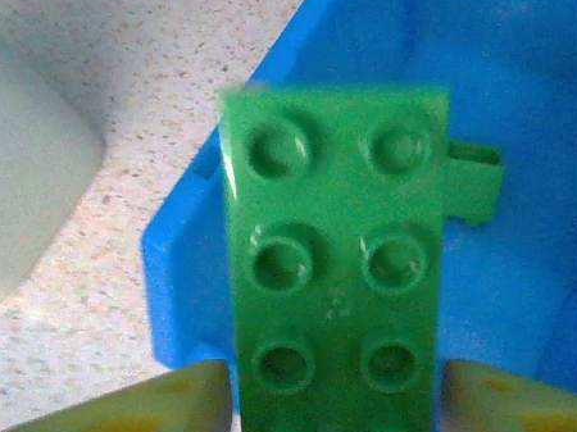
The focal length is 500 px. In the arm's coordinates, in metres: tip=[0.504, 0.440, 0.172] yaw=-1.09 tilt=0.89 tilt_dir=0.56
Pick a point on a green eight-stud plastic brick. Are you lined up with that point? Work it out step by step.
Green eight-stud plastic brick: pixel (334, 272)
Going straight down, the gripper lands at: (336, 386)
Gap right in the picture: about 0.002 m
Gap up in the picture: about 0.016 m
Picture right, in the arm's axes = (cos(yaw), sin(yaw)) = (cos(-1.09), sin(-1.09)) = (0.462, -0.887)
Picture up, in the arm's axes = (-sin(yaw), cos(yaw)) = (0.887, 0.462)
Move = gap right * picture right + gap up * picture up = 0.002 * (0.462, -0.887) + 0.016 * (0.887, 0.462) = (0.015, 0.006) m
New position = tip + move = (0.504, 0.440) + (0.015, 0.006) = (0.519, 0.446) m
Distance to move = sqrt(0.015^2 + 0.006^2) = 0.016 m
Lined up (within 0.02 m)? 0.016 < 0.02, so yes
